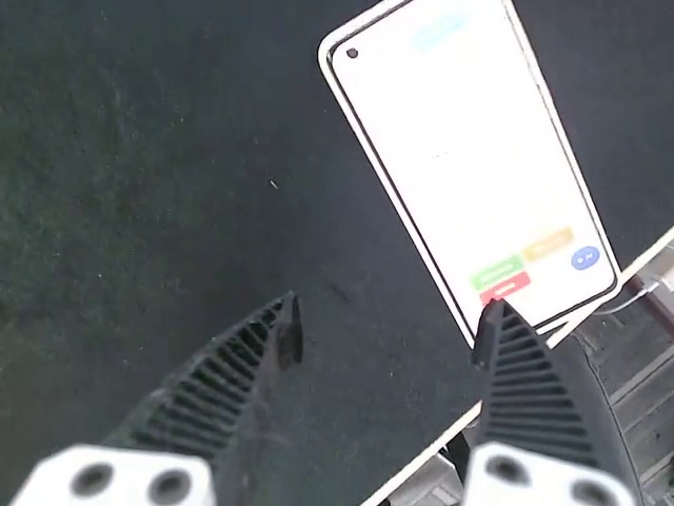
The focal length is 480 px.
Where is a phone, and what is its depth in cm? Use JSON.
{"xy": [463, 158], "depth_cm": 20.7}
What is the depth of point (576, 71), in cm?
19.7
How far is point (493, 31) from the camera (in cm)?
19.1
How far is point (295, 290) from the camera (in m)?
0.23
